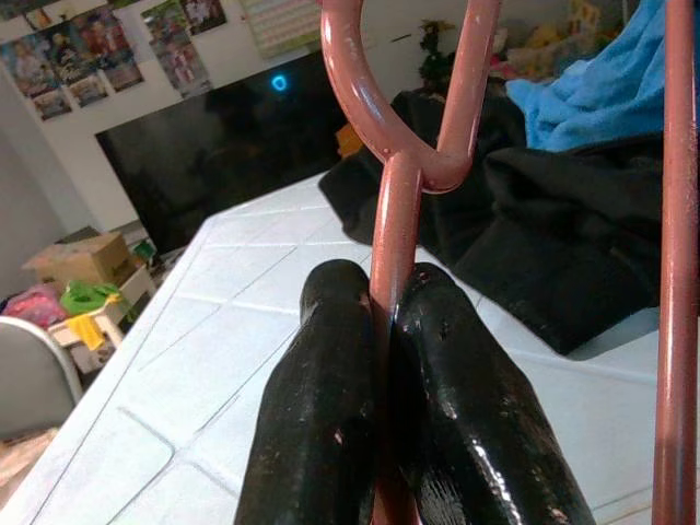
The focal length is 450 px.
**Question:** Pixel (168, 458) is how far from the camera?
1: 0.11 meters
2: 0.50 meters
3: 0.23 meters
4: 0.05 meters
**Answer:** 3

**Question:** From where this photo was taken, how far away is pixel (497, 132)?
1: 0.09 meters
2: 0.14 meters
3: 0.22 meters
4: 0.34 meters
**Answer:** 4

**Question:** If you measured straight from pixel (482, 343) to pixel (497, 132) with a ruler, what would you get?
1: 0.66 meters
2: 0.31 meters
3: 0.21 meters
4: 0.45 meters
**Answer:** 2

